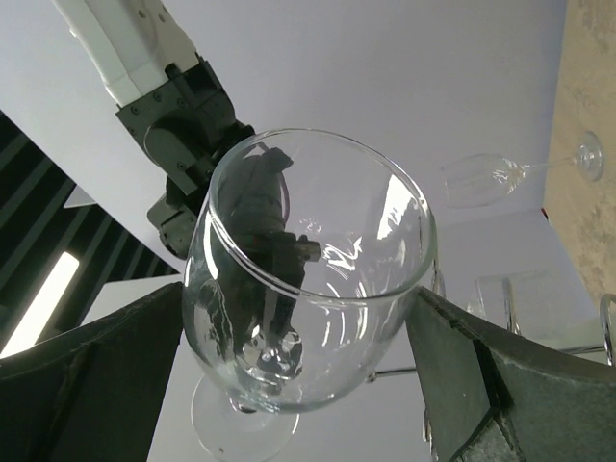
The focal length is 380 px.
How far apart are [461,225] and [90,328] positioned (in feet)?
2.784

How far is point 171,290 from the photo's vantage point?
0.457 feet

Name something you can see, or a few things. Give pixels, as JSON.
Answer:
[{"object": "glass bowl", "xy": [308, 279]}]

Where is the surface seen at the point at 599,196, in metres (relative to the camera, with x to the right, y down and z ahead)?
(0.391, -0.051, 0.509)

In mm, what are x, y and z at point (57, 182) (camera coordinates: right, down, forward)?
(-1479, -297, 2136)

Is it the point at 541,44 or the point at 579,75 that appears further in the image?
the point at 541,44

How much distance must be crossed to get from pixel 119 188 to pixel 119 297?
0.339 m

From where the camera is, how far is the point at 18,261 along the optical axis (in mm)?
1847

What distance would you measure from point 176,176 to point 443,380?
243 millimetres

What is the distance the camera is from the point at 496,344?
0.286ft

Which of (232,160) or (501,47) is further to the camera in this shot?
(501,47)

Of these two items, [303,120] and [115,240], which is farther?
[115,240]

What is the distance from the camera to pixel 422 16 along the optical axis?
54.8 centimetres

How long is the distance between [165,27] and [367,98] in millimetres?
441

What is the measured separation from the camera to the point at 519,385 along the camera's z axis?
69 mm

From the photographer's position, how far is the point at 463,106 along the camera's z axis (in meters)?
0.645

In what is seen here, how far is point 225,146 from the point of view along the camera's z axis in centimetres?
30.1

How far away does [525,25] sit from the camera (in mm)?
542
